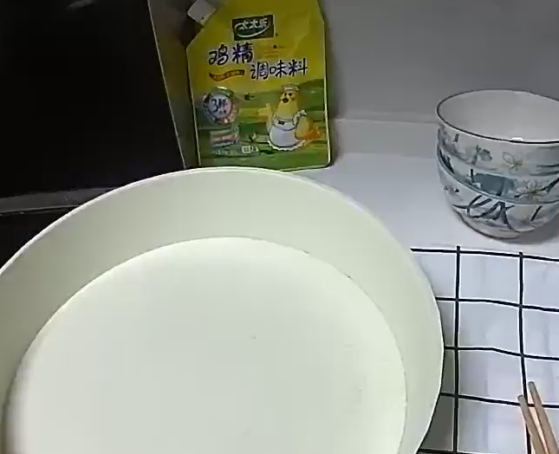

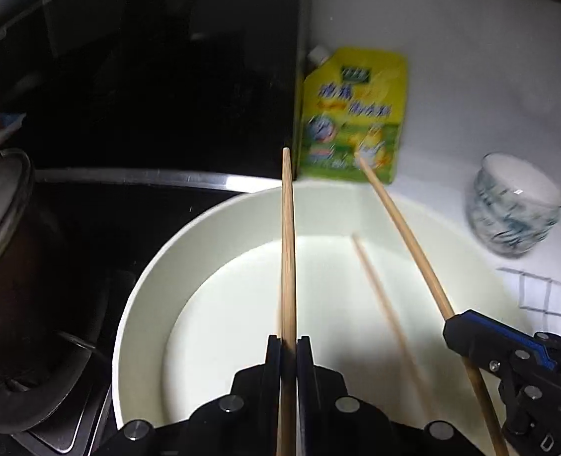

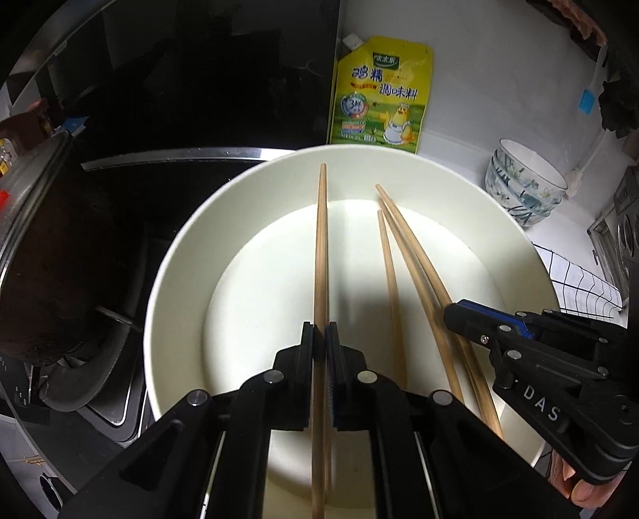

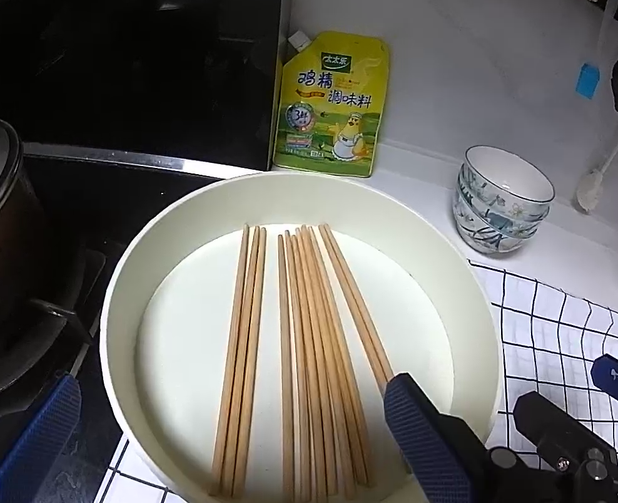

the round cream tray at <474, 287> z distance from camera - 11.7 in
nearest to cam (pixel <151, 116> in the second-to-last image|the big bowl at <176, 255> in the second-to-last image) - the big bowl at <176, 255> in the second-to-last image
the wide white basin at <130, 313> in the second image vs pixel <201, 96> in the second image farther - pixel <201, 96> in the second image
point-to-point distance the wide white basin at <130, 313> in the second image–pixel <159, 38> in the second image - 10.7 in
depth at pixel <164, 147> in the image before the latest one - 11.4 in
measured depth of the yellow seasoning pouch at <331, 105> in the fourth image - 17.0 in
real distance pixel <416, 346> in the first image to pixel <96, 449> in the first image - 7.7 in
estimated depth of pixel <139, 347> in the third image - 5.7 in
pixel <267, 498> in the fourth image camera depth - 8.3 in
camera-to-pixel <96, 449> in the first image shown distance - 11.0 in
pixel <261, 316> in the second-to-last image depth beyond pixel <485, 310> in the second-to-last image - 1.8 in
